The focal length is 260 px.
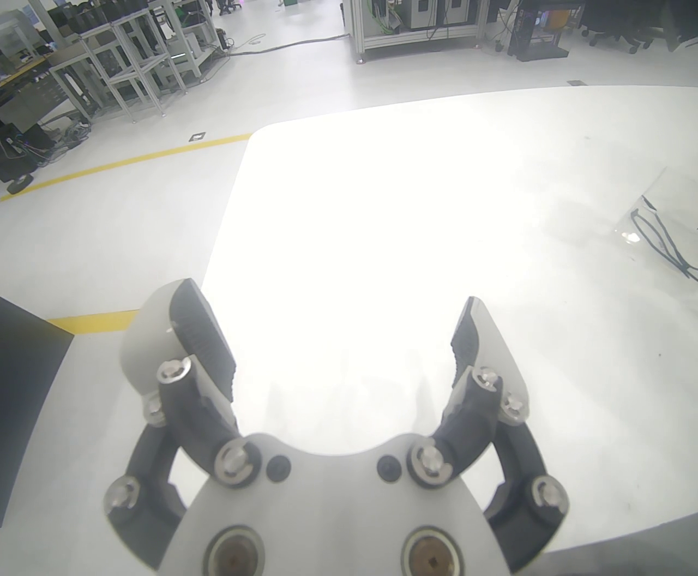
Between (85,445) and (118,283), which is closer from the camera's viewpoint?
(85,445)

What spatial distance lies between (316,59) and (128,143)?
6.964ft

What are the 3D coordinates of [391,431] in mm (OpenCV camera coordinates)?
(37, 102, 183)

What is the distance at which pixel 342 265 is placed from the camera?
0.275 metres

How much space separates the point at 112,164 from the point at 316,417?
2.886 meters

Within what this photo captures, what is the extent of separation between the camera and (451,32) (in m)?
2.315

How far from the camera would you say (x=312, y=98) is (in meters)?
2.182

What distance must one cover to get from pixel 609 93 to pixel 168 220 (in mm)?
1837

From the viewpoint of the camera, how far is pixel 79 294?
4.134 ft

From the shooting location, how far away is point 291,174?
383mm

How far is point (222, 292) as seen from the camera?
0.910 feet

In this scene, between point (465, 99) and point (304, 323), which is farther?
point (465, 99)

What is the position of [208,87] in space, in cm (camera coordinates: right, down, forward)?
(-145.4, -221.7, 275.6)

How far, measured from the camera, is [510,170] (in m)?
0.324

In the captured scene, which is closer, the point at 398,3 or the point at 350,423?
the point at 350,423

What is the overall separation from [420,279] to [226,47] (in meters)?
4.983

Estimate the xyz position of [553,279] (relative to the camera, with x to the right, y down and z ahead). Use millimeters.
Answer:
(197, -8, 232)

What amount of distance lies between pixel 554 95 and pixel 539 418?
55.1 cm

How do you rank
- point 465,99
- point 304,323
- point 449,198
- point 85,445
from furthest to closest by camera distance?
point 85,445
point 465,99
point 449,198
point 304,323

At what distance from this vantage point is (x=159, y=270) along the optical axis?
4.150ft

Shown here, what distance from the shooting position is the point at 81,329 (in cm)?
112.5

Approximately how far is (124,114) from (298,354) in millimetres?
3993

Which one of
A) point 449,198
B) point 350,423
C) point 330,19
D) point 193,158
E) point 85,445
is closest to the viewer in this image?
point 350,423
